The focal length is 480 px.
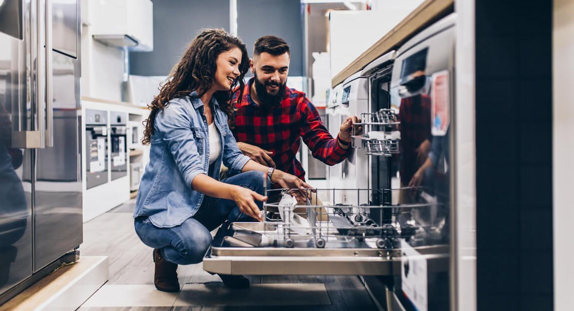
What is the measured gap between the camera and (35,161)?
156 centimetres

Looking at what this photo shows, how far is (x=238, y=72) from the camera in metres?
1.71

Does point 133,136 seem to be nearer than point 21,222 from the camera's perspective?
No

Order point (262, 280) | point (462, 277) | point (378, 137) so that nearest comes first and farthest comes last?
1. point (462, 277)
2. point (378, 137)
3. point (262, 280)

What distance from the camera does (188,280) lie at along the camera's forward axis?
192 cm

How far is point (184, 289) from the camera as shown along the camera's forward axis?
1800mm

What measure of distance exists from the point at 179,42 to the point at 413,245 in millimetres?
5422

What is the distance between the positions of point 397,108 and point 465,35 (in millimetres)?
341

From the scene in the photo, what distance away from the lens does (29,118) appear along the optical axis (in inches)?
58.9

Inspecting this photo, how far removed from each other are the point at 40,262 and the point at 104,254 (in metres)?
0.77

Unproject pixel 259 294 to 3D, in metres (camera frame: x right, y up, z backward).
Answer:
(-0.10, -0.51, -1.74)

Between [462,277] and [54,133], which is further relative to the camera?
[54,133]

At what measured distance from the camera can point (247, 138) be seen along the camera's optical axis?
2210 millimetres

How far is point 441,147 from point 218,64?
1028mm

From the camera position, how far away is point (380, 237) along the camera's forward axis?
110 cm

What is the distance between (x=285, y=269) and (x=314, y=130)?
1.16 meters

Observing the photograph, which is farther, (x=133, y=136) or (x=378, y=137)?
(x=133, y=136)

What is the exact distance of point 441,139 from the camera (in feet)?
2.74

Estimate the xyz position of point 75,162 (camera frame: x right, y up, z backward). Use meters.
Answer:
(-0.83, -0.03, -1.86)

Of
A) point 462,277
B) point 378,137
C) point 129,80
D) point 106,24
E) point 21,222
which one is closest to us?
point 462,277

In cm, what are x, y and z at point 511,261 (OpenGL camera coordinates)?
(40, -19, -85)

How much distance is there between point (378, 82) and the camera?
5.09 feet

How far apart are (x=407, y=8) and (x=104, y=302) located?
6.58 feet
